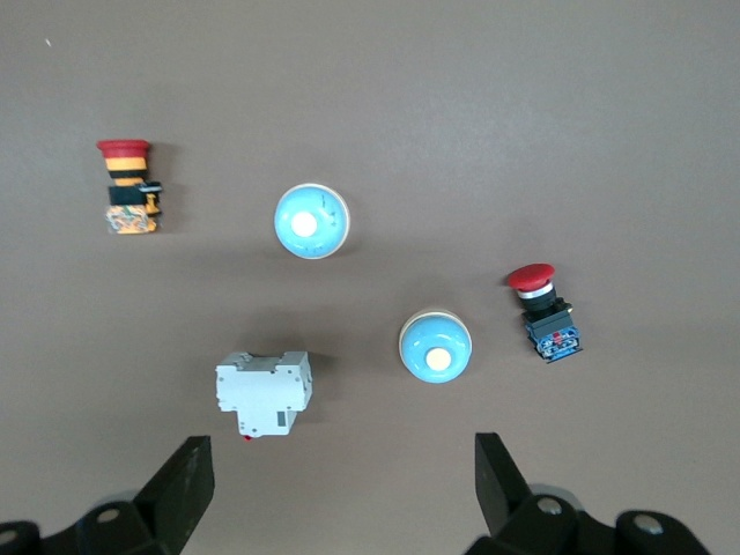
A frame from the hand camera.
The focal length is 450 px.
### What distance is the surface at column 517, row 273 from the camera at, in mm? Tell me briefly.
382mm.

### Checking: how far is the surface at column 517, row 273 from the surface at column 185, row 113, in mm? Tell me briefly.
The distance is about 314mm.

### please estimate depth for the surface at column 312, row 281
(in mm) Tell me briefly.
Close to 402mm.

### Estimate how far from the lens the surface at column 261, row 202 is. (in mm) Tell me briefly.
About 391mm.

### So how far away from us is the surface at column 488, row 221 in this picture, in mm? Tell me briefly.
It's 383mm away.

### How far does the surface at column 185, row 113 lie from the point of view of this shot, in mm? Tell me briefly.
Depth: 379mm.

